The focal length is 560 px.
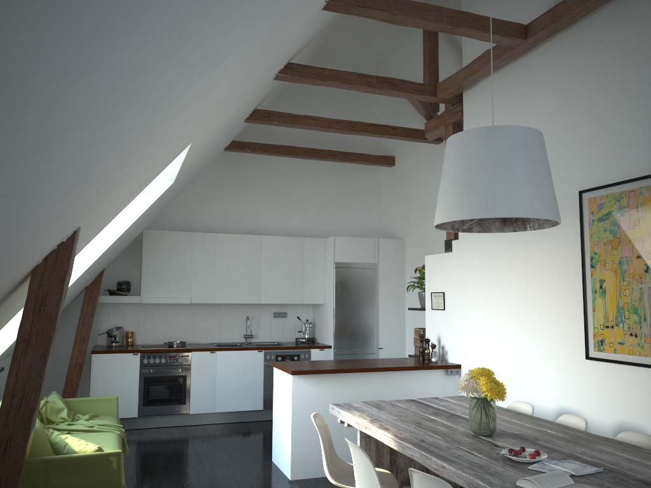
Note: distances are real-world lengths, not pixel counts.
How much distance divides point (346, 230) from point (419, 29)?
3.00m

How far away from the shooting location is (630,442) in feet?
10.3

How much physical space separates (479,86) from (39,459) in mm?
4577

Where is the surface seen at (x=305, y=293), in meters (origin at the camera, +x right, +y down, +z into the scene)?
(-0.27, 0.68, 7.63)

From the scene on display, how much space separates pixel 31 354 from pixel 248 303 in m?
4.81

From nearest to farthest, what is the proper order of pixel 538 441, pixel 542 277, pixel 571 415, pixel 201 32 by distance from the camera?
pixel 201 32
pixel 538 441
pixel 571 415
pixel 542 277

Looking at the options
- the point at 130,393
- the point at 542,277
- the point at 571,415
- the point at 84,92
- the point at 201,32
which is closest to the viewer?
the point at 84,92

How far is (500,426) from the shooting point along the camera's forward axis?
3.36 meters

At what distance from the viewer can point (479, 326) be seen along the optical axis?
5116mm

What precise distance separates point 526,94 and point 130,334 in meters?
5.36

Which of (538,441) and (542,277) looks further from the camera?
(542,277)

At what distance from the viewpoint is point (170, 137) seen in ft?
9.48

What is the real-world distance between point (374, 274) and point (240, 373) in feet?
7.20

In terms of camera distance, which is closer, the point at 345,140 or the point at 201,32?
the point at 201,32

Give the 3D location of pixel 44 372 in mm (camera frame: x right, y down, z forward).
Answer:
(-1282, 588, 2575)

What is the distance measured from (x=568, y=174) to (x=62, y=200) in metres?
3.50

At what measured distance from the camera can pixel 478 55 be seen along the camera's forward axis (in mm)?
5300

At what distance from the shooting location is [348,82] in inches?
204

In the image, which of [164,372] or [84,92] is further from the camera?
[164,372]

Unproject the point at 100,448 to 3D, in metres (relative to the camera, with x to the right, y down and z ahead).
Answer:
(-1.35, 1.23, 3.38)

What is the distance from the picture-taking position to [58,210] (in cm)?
205

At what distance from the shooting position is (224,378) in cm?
689

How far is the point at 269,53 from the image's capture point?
11.5 ft
